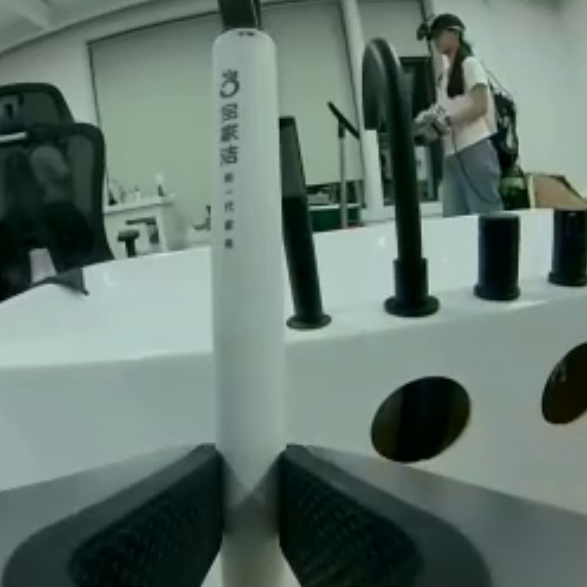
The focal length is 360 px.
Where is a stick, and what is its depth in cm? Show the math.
Pixel: (244, 271)
Endpoints: (215, 386), (284, 385)
Apparent size = √((284 − 215)² + (386 − 385)²) = 69 px
Physical size ≈ 2.0 cm
Depth = focal length × physical size ÷ apparent size = 360 × 2.0 ÷ 69 = 10.4 cm
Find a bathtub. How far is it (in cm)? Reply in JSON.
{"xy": [512, 360], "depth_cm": 29.7}
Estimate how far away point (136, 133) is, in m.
3.285
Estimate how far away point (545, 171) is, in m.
2.947
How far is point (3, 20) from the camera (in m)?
2.660
